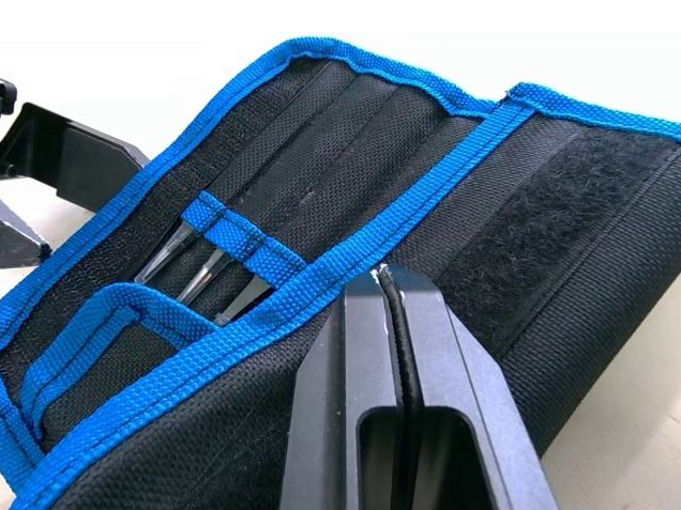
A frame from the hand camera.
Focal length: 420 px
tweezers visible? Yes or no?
yes

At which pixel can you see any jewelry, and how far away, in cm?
not in this picture

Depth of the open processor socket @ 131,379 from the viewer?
open processor socket not found

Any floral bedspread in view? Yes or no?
no

